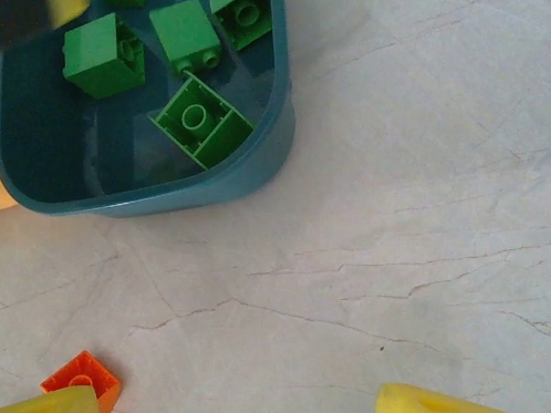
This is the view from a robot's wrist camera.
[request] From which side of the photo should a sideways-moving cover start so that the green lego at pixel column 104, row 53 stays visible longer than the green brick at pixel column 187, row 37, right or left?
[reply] right
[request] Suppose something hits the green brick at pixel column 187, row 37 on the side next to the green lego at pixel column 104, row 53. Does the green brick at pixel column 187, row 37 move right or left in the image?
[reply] right
